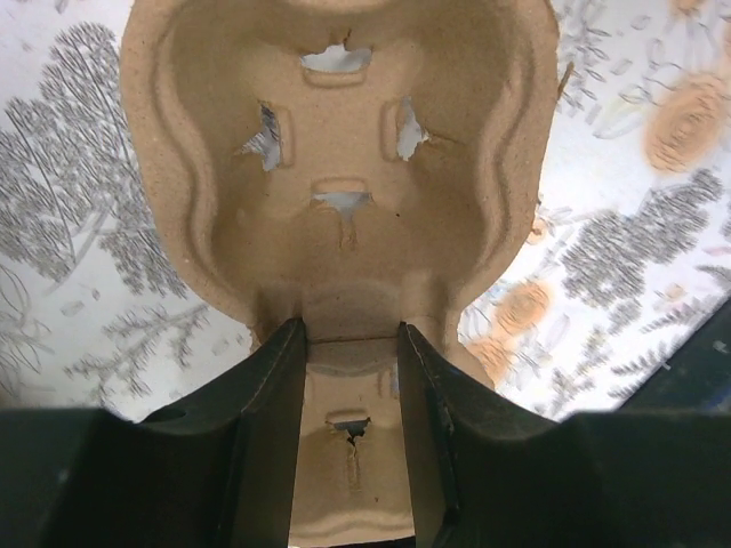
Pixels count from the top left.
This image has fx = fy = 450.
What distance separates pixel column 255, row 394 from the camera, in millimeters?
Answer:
I'd say 85 millimeters.
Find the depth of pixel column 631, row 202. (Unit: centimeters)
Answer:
Estimated at 20.5 centimeters.
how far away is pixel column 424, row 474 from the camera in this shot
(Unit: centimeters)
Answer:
9.0 centimeters.
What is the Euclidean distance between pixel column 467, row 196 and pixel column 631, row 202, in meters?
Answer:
0.121 meters or so.
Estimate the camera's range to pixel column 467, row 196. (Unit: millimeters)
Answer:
130 millimeters or so.
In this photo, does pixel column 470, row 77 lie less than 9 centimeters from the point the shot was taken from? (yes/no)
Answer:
No.
